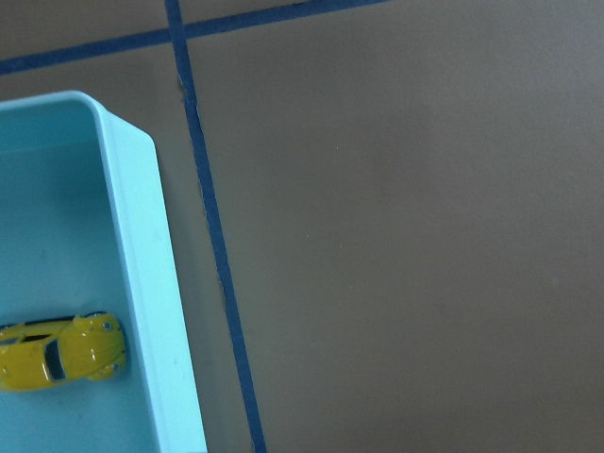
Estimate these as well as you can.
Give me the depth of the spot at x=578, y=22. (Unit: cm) 31 cm.
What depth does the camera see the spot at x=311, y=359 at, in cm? 34 cm.
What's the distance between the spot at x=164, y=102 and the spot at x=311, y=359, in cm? 22 cm.
